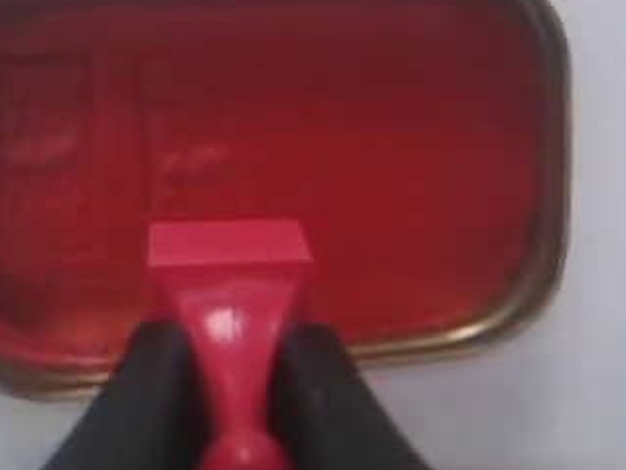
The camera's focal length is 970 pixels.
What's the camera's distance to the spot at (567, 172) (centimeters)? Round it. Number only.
22
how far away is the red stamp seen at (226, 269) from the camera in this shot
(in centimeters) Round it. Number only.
11
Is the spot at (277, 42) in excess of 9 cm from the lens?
yes
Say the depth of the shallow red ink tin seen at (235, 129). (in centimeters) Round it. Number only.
20
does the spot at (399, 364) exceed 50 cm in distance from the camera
no
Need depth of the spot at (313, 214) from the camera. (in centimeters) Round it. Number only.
21
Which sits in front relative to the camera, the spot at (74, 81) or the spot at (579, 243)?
spot at (74, 81)
